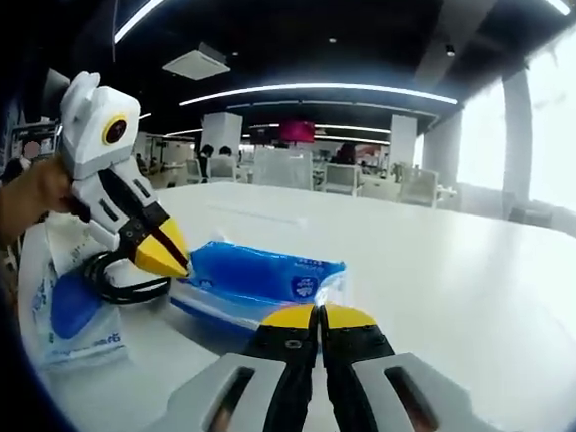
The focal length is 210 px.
distance the pack at pixel x=255, y=275 and pixel x=243, y=188
Report lengths in cm. Round it. Tell me briefly. It's about 91 centimeters.
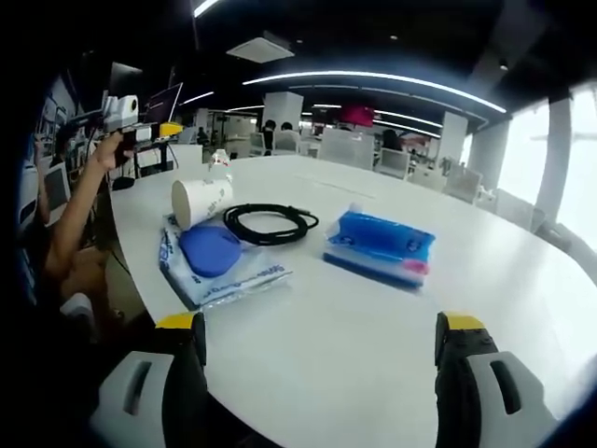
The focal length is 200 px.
distance pixel x=340, y=372 and the paper cup at pixel x=200, y=198
Report lengths in cm. Round it. Tell me briefly. It's about 26 centimeters.
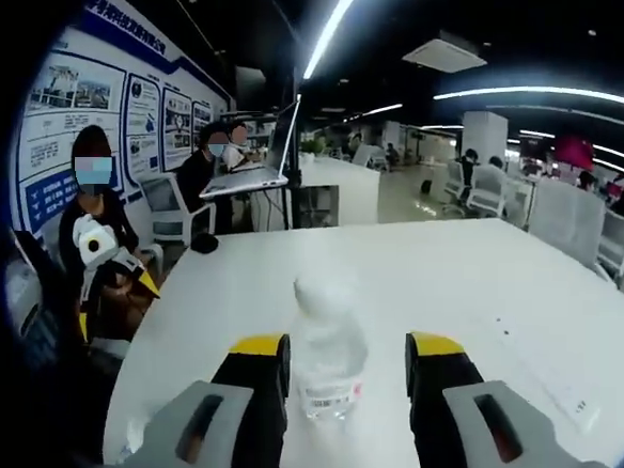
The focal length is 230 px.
distance pixel x=228, y=266 and pixel x=346, y=193
Report lengths in cm. Round it. Tell me briefly. It's about 169 centimeters.
